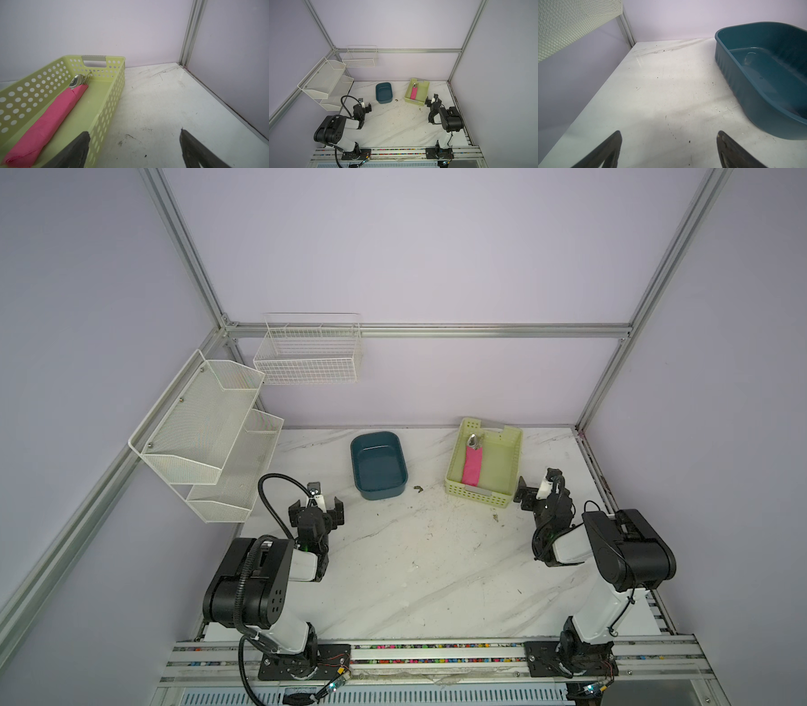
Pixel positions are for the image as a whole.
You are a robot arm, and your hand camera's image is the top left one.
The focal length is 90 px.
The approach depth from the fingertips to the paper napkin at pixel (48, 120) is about 7.8 cm.
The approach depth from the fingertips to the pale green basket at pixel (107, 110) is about 6.7 cm.
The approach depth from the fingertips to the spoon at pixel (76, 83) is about 19.2 cm.
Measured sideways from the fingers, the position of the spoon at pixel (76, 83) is 16.6 cm to the left.
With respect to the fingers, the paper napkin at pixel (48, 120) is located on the left.
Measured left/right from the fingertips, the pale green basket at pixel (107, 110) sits 4.3 cm to the left.
